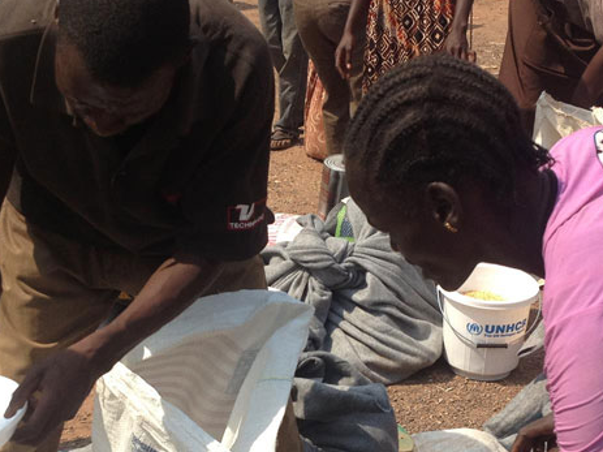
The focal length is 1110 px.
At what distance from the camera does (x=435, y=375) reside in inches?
167

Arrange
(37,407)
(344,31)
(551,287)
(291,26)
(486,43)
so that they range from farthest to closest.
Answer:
(486,43) > (291,26) > (344,31) > (37,407) > (551,287)

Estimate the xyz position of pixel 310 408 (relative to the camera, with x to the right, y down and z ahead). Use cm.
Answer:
(3, 52, 318)

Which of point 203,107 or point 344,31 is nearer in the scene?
point 203,107

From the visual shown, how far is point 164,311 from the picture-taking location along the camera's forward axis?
227 centimetres

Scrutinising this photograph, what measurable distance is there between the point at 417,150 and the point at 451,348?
2.70 meters

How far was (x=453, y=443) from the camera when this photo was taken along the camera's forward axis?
7.44ft

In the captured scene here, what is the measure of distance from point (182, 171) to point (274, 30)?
482 centimetres

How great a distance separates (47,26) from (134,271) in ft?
1.96

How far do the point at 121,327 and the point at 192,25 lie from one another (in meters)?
0.62

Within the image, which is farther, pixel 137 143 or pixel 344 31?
pixel 344 31

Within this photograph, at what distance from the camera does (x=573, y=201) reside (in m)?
1.57

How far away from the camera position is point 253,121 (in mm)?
2325

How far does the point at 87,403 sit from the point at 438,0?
7.77 feet

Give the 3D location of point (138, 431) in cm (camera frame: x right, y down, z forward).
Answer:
(-33, 41, 223)

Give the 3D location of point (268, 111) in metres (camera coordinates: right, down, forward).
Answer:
(-0.07, -0.24, 2.34)

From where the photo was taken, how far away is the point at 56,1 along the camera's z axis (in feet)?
7.53

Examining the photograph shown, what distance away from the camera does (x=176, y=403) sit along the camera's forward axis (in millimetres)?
2436

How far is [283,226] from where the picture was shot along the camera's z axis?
4.75m

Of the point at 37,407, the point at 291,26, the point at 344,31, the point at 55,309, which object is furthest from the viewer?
the point at 291,26

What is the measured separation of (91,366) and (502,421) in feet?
4.58

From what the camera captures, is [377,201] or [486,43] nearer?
[377,201]

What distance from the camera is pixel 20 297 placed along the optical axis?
2648 mm
